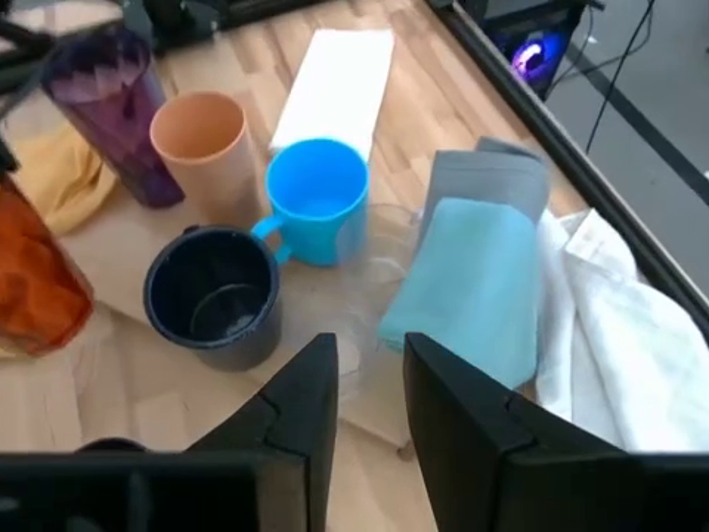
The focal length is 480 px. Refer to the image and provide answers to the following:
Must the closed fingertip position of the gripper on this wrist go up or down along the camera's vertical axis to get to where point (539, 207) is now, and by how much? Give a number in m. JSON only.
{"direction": "up", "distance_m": 0.060}

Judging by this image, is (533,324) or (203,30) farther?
(203,30)

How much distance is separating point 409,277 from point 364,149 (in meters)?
0.286

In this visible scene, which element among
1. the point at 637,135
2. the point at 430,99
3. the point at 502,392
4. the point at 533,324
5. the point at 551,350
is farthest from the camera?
the point at 637,135

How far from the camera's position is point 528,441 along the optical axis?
62 mm

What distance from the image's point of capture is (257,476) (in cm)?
3.5

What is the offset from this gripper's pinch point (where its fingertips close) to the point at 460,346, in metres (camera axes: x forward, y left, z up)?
(0.169, -0.055, -0.027)

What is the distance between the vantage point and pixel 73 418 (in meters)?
0.439

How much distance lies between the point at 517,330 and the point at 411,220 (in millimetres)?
257

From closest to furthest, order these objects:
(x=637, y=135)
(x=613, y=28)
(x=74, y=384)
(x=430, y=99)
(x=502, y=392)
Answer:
(x=502, y=392), (x=74, y=384), (x=430, y=99), (x=637, y=135), (x=613, y=28)

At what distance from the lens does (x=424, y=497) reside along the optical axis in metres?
0.411

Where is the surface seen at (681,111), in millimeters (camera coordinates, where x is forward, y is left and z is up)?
(1823, -1211, 572)

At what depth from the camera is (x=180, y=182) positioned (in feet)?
1.294

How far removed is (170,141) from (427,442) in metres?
0.375

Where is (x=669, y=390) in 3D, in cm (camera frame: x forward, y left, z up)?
(38.1, -24.5, -9.7)

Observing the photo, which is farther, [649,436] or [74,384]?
[74,384]

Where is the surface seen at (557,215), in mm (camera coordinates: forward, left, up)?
(548, -227, 57)

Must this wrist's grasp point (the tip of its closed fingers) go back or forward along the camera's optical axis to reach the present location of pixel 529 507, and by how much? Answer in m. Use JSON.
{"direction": "back", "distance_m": 0.054}

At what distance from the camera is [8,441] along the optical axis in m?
0.428

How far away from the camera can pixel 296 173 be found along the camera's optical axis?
44.0cm

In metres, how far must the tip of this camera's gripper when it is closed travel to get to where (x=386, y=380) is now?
0.318

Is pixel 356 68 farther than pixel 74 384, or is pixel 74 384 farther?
pixel 356 68

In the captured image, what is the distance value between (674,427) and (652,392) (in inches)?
1.11

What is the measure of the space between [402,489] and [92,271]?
1.177ft

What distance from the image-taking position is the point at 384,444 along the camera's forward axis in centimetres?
43.1

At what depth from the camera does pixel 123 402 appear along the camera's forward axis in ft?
1.465

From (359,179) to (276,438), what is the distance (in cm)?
37.6
